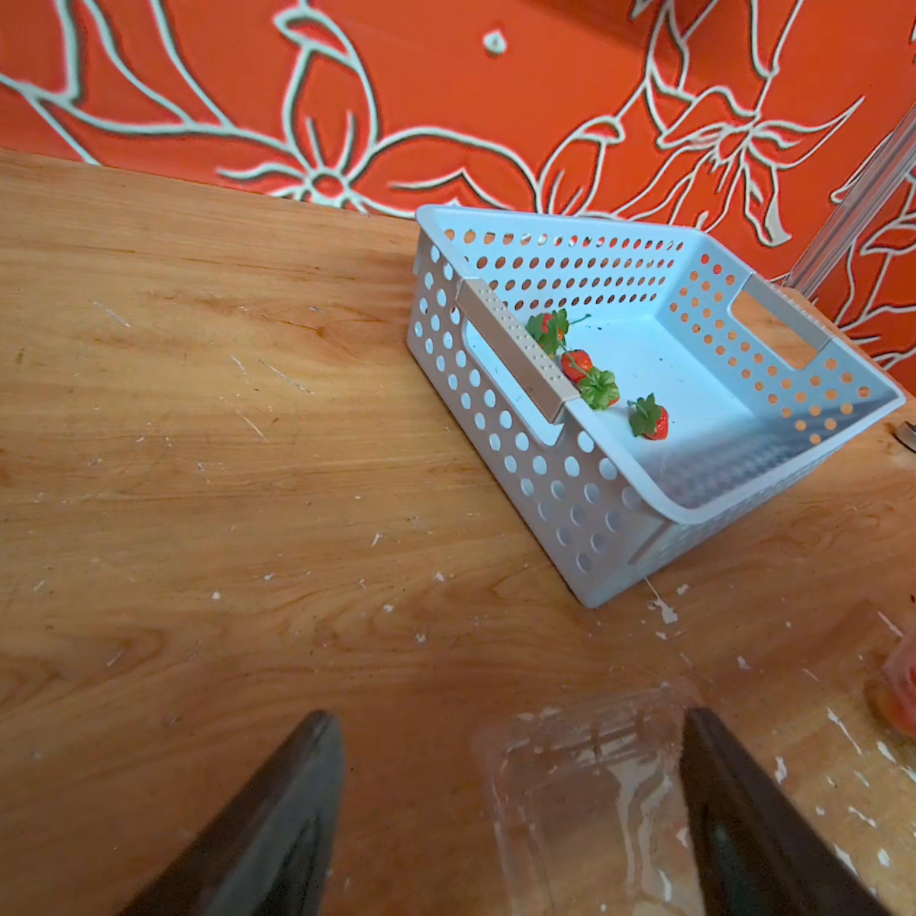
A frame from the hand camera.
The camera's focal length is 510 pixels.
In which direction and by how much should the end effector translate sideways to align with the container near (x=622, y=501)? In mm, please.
right: 44 mm
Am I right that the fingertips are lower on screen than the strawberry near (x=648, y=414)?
yes
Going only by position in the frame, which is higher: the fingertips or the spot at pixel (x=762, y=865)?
the fingertips
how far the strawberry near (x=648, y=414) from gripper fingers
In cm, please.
28.0 cm
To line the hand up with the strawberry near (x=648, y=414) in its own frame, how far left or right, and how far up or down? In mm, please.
right: 94 mm and down: 54 mm
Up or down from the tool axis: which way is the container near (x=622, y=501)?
down
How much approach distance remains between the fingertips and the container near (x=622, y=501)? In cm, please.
10.7 cm
